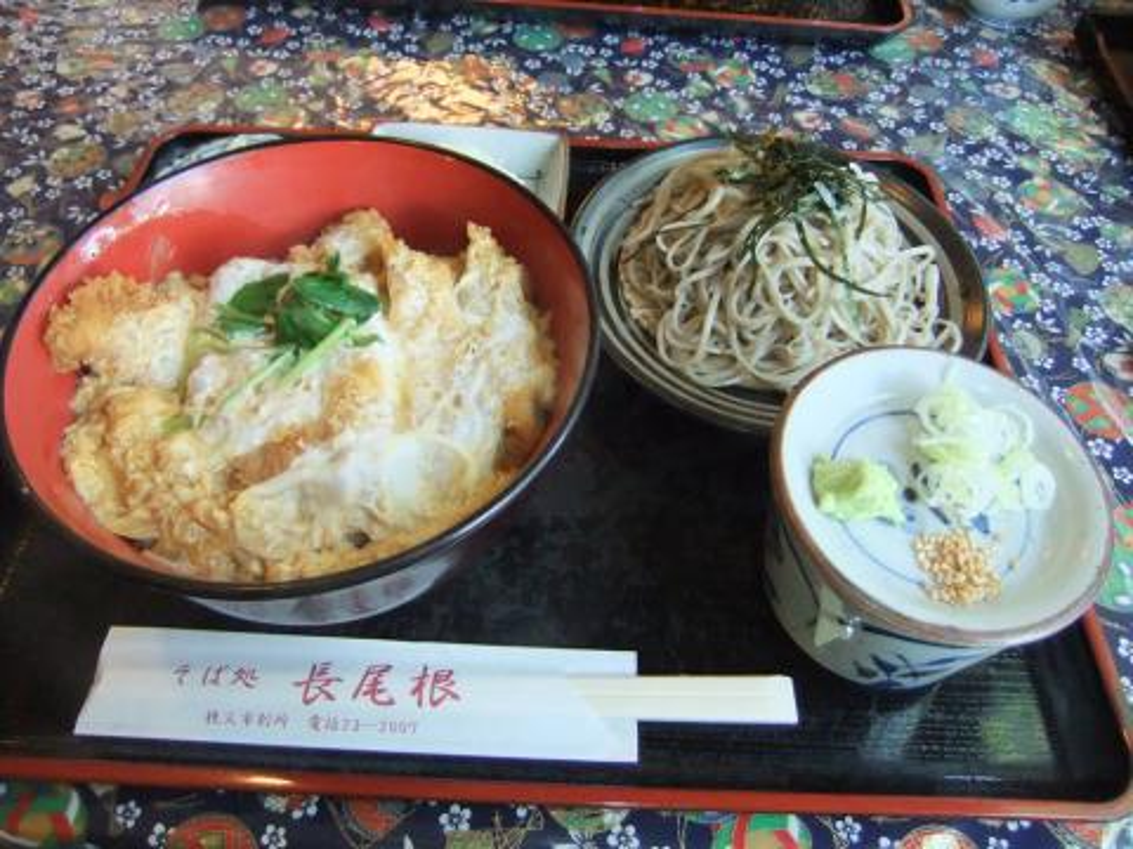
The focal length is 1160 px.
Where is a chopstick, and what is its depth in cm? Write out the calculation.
Position in the image: (692, 696)
Opposite edges: (567, 680), (794, 701)
Span in pixels = √((794 - 567)² + (701 - 680)²) = 228 px
True span ≈ 6.0 cm
Depth = focal length × true span / span in pixels = 1160 × 6.0 / 228 = 30.5 cm
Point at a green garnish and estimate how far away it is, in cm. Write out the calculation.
Position in the image: (284, 328)
Opposite edges: (164, 423), (362, 288)
Span in pixels = √((362 - 164)² + (423 - 288)²) = 240 px
True span ≈ 7.0 cm
Depth = focal length × true span / span in pixels = 1160 × 7.0 / 240 = 33.8 cm
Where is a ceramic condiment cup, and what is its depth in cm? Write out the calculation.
Position in the image: (876, 557)
Opposite edges: (773, 463), (1089, 604)
Span in pixels = √((1089 - 773)² + (604 - 463)²) = 346 px
True span ≈ 9.4 cm
Depth = focal length × true span / span in pixels = 1160 × 9.4 / 346 = 31.5 cm
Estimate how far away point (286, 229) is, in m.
0.39
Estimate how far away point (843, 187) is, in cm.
40.6
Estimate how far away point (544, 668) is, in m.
0.31
